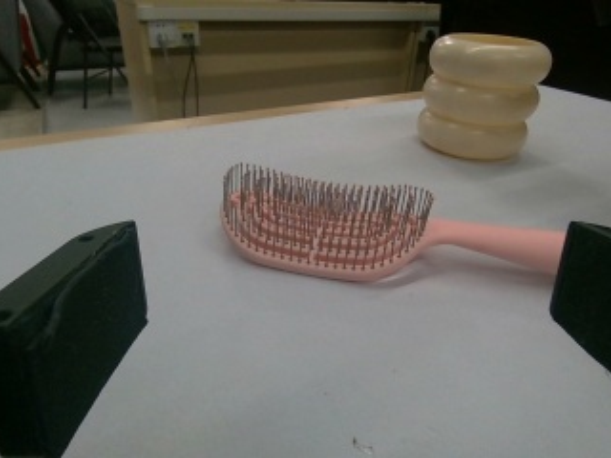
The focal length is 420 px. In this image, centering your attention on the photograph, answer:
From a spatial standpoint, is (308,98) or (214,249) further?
(308,98)

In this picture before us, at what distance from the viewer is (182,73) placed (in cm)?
150.2

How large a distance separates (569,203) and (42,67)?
4.04 meters

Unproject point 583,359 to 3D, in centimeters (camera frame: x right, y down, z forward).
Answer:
(12.5, 5.9, 18.5)

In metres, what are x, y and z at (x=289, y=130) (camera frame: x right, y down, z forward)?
(-0.018, -0.105, 0.441)

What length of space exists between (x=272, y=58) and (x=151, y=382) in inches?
64.91

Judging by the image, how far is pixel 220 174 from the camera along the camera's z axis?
0.34 m

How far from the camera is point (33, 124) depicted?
253.9 cm

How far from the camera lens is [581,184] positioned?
13.97 inches

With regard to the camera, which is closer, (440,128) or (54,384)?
(54,384)

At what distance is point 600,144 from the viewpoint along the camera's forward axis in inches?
17.66

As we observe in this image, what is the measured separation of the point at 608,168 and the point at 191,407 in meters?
0.42

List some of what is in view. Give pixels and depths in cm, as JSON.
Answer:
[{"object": "hairbrush", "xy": [333, 231], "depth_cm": 24.3}, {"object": "holder", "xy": [482, 94], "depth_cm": 35.4}]

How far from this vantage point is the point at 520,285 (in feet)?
0.75

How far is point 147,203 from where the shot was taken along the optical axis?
0.962ft

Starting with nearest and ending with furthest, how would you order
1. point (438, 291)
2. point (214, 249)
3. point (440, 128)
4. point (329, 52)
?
point (438, 291), point (214, 249), point (440, 128), point (329, 52)

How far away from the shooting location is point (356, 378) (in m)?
0.17

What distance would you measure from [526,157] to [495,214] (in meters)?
0.14
